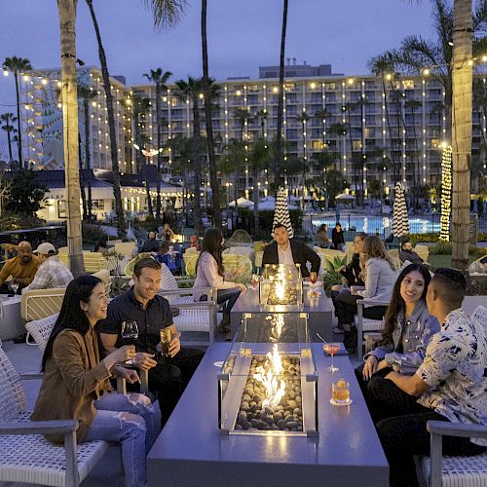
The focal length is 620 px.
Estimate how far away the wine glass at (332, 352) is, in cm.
397.1
